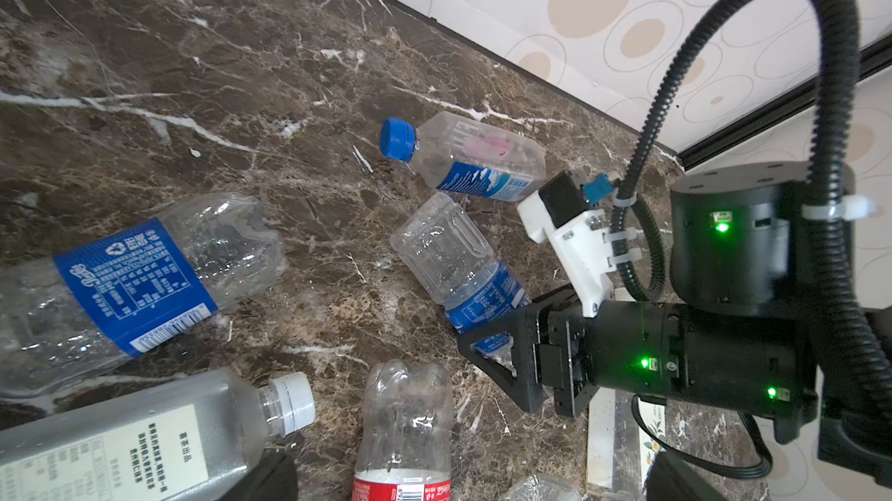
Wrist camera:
Seen from the wrist camera, is moving the big white-labelled bottle at (x=104, y=466) toward the red-labelled bottle at (x=400, y=483) a move to the right or to the left? -> right
Which horizontal direction in the frame should the gripper slide to get away from the crushed blue-labelled bottle at (x=125, y=285)? -> right
Quick check: is the blue label on the right side of the gripper? -> yes
